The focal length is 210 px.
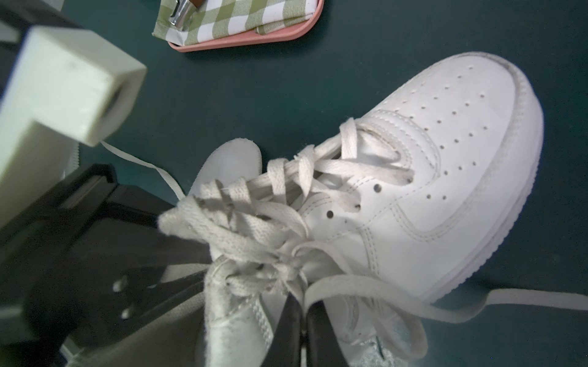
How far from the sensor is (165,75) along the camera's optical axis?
0.293 m

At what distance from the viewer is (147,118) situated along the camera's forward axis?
0.962 feet

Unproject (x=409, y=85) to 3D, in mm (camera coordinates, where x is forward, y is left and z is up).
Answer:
(127, -69, 55)

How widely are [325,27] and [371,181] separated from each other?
0.619ft

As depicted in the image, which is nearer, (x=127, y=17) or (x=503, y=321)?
(x=503, y=321)

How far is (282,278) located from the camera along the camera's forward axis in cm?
9.0

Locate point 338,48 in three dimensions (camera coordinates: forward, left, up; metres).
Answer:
(0.207, -0.042, 0.124)

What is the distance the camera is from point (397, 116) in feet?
0.370

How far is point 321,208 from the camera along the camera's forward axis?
103 millimetres

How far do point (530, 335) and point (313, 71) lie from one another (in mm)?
252

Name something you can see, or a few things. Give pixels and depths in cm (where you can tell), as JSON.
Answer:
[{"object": "pink tray", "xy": [241, 40], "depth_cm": 23.3}, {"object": "top laces", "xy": [222, 228]}]

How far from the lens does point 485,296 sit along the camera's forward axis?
0.142 metres

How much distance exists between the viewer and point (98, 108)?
0.070m

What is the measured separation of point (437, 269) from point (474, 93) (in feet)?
0.290

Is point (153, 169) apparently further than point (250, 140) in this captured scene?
Yes

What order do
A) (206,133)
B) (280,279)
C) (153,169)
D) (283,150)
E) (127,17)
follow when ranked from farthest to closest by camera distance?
(127,17) → (153,169) → (206,133) → (283,150) → (280,279)

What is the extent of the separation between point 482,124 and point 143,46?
43.5 cm

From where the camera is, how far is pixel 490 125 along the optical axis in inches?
4.04
